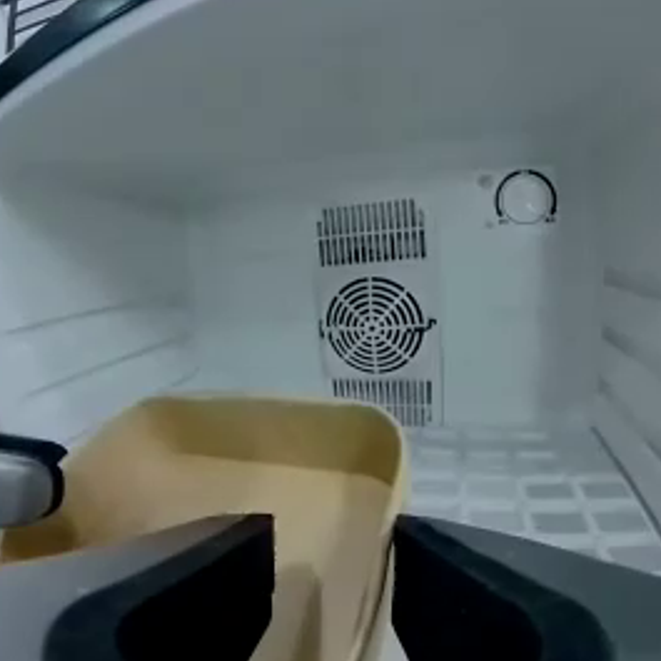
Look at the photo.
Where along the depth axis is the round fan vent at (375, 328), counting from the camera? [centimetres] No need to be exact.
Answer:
30 centimetres
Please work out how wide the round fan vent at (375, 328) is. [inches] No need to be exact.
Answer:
3 inches
